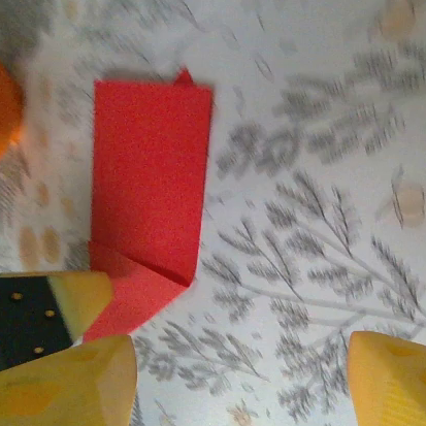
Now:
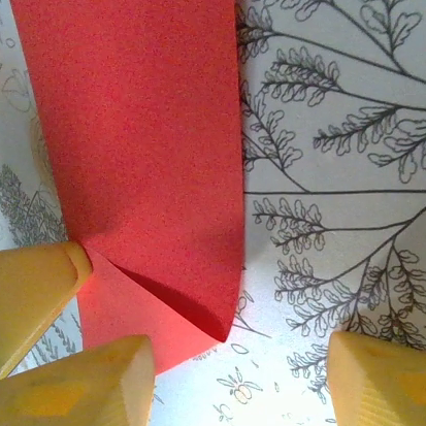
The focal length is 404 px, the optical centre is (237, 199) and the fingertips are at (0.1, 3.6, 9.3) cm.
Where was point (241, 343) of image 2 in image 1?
[249, 384]
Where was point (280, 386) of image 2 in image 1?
[271, 414]
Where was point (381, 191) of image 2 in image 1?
[338, 307]
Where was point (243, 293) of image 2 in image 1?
[255, 351]
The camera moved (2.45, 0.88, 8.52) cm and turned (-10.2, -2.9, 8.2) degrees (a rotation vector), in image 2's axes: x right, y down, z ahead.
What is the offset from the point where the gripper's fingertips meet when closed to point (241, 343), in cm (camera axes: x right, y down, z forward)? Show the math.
Same point in image 1: (249, 384)
Lens distortion: small
Corrected for the turn = (249, 384) rotated by (10.2, 2.9, -8.2) degrees = (288, 299)
Disparity in x = 288 - 241 = 47 px
Pixels from centre = 288 - 237 = 51 px
Depth = (focal length * move right - pixels from centre * move ahead) / disparity = (404 * 2.45 - 51 * 8.52) / 47 = (989.8 - 434.52) / 47 = 555.28 / 47 = 11.8 cm
Right of the camera = (x - centre x) * depth / focal length = (241 - 237) * 11.8 / 404 = 0.1 cm
Down from the camera = (y - centre y) * depth / focal length = (343 - 199) * 11.8 / 404 = 4.2 cm
Offset = (right, down, depth) - fingertips = (0.1, 4.2, 11.8) - (0.1, 3.6, 9.3) = (0.0, 0.6, 2.5) cm
Is that point where the fingertips would close? no
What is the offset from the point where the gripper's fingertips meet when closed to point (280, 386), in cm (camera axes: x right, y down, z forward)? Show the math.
Same point in image 1: (271, 414)
Lens distortion: small
Corrected for the turn = (271, 414) rotated by (10.2, 2.9, -8.2) degrees = (312, 322)
Disparity in y = 322 - 386 = -64 px
Pixels from centre = 322 - 199 = 123 px
Depth = (focal length * move down - pixels from centre * move ahead) / disparity = (404 * 0.88 - 123 * 8.52) / (-64) = (355.52 - 1047.96) / (-64) = -692.44 / (-64) = 10.8 cm
Right of the camera = (x - centre x) * depth / focal length = (280 - 237) * 10.8 / 404 = 1.1 cm
Down from the camera = (y - centre y) * depth / focal length = (386 - 199) * 10.8 / 404 = 5.0 cm
Offset = (right, down, depth) - fingertips = (1.1, 5.0, 10.8) - (0.1, 3.6, 9.3) = (1.0, 1.4, 1.5) cm
Is that point where the fingertips would close? no
